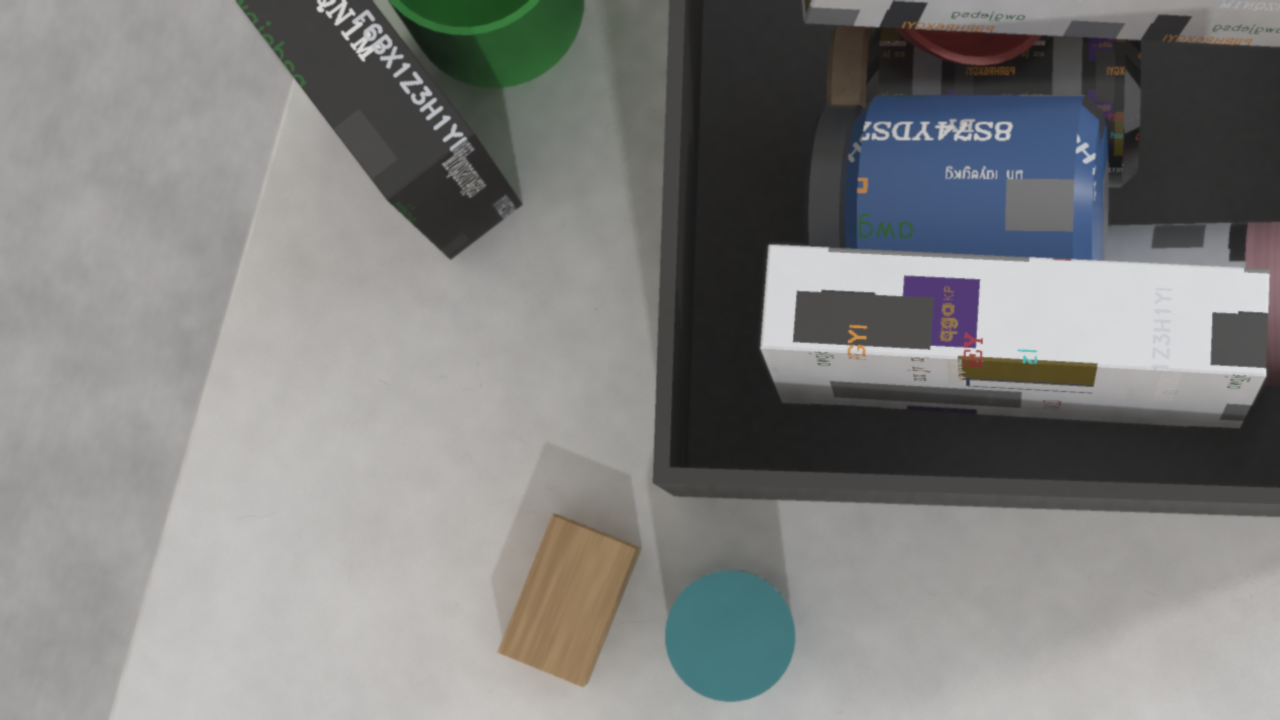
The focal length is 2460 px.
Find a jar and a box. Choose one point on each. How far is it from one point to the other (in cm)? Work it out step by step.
Jar: pixel (961, 176), depth ≈ 86.2 cm
Box: pixel (1016, 335), depth ≈ 79.2 cm
Offset in the image plane ≈ 5.7 cm
Depth offset = 86.2 − 79.2 = 7.0 cm
Straight-line distance = √(offset in the image plane² + depth offset²) = √(5.7² + 7.0²) = 9.0 cm
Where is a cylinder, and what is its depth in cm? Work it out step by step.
Location: (730, 635)
Edge pixels: (675, 670), (785, 601)
Span in pixels = √((785 − 675)² + (670 − 601)²) = 130 px
True span ≈ 5.1 cm
Distance = focal length × true span / span in pixels = 2460 × 5.1 / 130 = 96.5 cm
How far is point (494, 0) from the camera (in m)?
1.060
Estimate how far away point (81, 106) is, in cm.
196.0
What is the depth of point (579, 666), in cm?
100.8
